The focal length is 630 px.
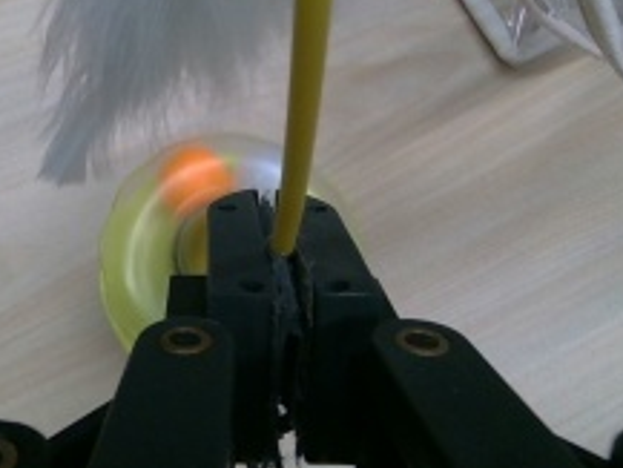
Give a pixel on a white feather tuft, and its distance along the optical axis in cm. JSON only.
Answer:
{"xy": [159, 4], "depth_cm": 25.9}

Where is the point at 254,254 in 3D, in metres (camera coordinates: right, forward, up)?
(-0.009, 0.099, -0.003)

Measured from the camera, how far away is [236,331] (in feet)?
0.28

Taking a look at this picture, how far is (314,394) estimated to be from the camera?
0.280 ft

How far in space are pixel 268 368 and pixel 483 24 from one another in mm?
244

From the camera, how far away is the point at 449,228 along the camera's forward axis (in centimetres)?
27.7

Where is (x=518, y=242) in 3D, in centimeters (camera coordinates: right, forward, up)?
(8.6, 28.2, -0.3)

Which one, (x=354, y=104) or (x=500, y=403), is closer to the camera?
(x=500, y=403)

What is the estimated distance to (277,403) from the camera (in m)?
0.09

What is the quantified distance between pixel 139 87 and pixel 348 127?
9.2 centimetres

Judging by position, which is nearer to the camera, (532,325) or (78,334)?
(78,334)

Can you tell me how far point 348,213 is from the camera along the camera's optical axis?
10.47 inches

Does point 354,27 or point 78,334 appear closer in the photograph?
point 78,334

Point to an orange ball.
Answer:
(196, 176)

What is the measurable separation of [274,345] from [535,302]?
21.5cm

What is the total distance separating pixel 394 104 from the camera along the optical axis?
0.918 ft

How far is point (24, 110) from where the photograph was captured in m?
0.25

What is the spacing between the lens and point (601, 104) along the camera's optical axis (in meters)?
0.30
